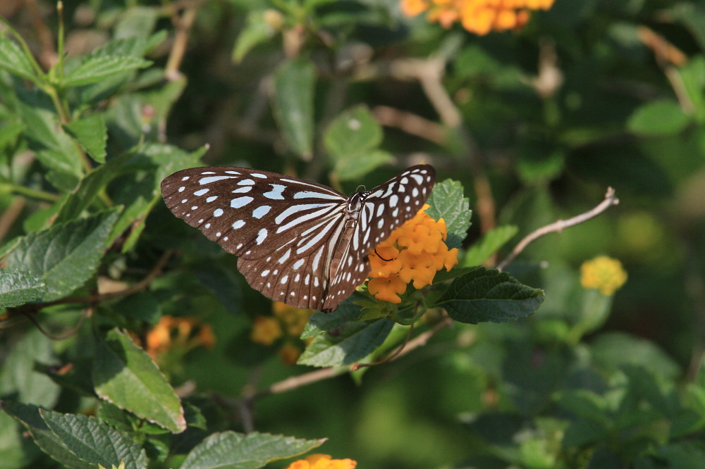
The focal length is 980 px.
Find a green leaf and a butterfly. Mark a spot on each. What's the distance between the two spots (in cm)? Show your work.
Green leaf: pixel (64, 253), depth ≈ 28.2 cm
Butterfly: pixel (295, 226), depth ≈ 28.2 cm
Difference in the image plane ≈ 6.7 cm
Depth difference = 28.2 - 28.2 = 0.0 cm
Distance = sqrt(difference in the image plane^2 + depth difference^2) = sqrt(6.7^2 + 0.0^2) = 6.7 cm
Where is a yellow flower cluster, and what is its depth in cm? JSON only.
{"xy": [409, 257], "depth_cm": 25.7}
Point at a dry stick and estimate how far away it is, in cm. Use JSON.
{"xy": [455, 122], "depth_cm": 43.8}
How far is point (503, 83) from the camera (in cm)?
41.9
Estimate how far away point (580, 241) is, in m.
0.58
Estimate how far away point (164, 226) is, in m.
0.31
